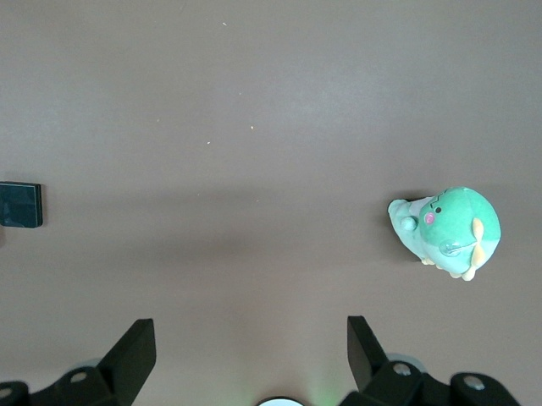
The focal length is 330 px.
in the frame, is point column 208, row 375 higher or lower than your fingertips lower
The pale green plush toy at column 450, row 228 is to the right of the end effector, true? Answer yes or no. yes
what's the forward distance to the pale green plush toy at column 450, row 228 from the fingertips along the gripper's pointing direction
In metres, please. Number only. 0.279
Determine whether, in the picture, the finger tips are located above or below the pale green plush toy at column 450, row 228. below
